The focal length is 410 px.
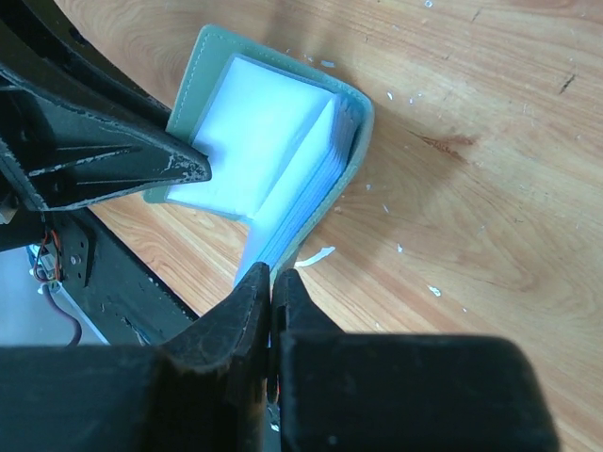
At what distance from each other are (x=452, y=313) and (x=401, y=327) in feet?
0.097

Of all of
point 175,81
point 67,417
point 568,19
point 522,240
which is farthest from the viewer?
point 175,81

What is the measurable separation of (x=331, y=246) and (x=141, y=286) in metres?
0.212

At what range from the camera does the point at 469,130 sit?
0.174 m

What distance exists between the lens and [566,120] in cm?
15.3

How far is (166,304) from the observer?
1.126 ft

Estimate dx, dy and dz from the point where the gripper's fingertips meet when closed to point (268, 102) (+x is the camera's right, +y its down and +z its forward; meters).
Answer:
(-0.005, -0.073, 0.031)

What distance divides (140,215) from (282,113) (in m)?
0.202

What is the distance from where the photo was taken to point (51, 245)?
43.2 cm

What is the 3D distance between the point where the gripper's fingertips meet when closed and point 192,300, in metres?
0.193

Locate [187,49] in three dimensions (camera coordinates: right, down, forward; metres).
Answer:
(-0.075, -0.115, 0.260)

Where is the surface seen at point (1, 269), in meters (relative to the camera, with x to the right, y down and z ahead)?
(-0.442, 0.065, 0.579)

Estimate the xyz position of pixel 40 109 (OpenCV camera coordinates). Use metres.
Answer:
(-0.110, -0.049, 0.166)

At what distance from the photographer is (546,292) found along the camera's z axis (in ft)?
0.559

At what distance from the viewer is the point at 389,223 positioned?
8.08 inches

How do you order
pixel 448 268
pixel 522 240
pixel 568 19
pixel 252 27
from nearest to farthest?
pixel 568 19
pixel 522 240
pixel 448 268
pixel 252 27

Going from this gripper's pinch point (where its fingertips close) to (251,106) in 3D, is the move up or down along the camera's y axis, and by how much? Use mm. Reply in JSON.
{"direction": "up", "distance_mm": 71}

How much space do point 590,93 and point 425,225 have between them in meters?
0.081

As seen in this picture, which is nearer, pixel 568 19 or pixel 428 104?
pixel 568 19

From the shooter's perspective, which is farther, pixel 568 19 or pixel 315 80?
pixel 315 80

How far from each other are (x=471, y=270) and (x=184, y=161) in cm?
14.3

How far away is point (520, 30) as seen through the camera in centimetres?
15.5

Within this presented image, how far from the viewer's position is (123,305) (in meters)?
0.382

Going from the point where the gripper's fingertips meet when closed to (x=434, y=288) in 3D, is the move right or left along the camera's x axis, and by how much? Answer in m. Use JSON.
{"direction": "right", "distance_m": 0.075}

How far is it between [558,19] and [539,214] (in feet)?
0.239

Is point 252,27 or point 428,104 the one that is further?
point 252,27

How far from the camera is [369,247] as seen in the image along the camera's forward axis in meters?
0.215
